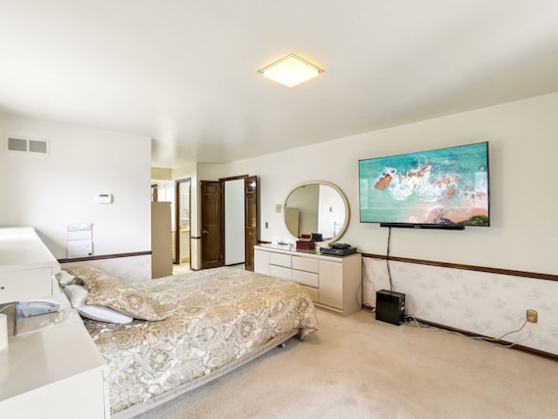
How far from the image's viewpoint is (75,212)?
3.29 m

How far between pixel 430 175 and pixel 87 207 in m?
4.12

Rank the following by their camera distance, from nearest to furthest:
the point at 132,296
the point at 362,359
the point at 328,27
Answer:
1. the point at 328,27
2. the point at 132,296
3. the point at 362,359

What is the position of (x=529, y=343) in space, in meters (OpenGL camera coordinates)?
(2.39, -1.29, -2.66)

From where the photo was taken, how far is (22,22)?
58.9 inches

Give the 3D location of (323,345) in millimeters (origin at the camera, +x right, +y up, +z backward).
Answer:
(446, -1387, -2785)

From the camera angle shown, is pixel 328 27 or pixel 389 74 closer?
pixel 328 27

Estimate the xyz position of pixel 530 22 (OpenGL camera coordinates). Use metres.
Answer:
(1.42, 1.06, -1.57)

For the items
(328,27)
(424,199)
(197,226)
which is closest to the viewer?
(328,27)

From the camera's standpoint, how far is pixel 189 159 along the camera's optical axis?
5.63m

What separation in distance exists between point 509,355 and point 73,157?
513cm

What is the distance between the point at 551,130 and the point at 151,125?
4147 millimetres

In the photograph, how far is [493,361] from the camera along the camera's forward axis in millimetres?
2506

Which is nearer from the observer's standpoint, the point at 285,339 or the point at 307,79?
the point at 307,79

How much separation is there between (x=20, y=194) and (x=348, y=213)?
13.1ft

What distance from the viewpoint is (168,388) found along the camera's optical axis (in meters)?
1.81

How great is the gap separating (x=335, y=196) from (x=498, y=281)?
2103 millimetres

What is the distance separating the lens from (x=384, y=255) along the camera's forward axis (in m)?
3.63

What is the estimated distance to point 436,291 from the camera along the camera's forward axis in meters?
3.21

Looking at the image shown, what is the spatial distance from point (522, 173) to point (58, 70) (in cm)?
414

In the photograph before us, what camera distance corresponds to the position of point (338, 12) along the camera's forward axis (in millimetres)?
1476

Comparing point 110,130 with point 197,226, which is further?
point 197,226

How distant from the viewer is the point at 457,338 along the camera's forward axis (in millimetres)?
2946
